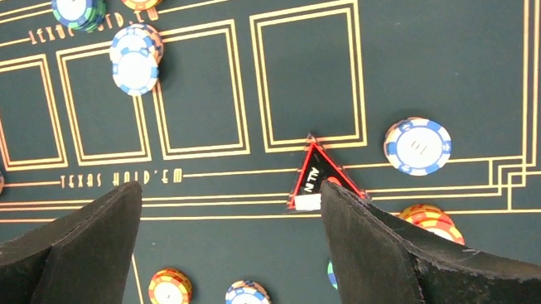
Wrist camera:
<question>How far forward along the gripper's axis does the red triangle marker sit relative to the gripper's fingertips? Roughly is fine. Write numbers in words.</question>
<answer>ten centimetres</answer>
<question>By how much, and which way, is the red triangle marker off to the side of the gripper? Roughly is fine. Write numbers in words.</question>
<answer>right seven centimetres</answer>
